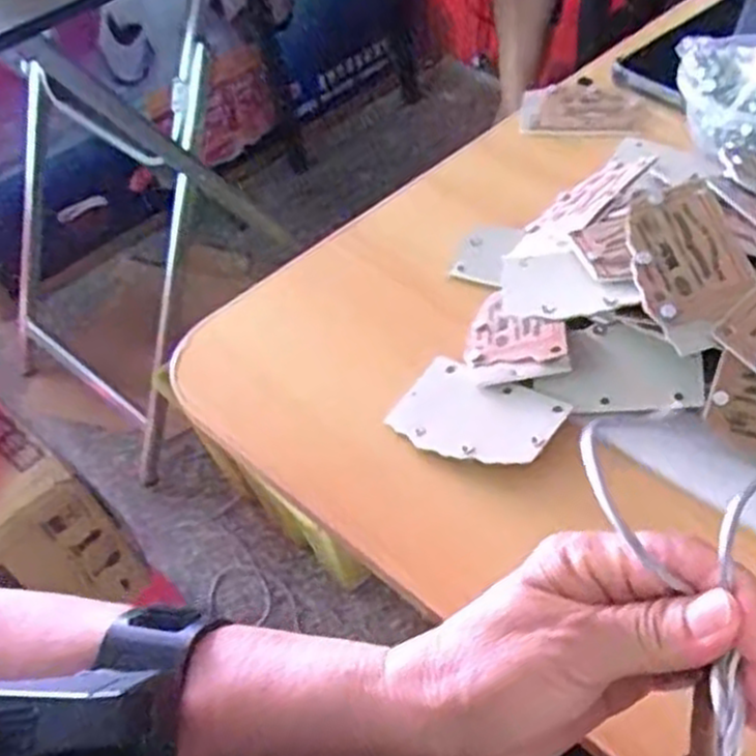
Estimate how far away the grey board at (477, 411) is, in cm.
42.3
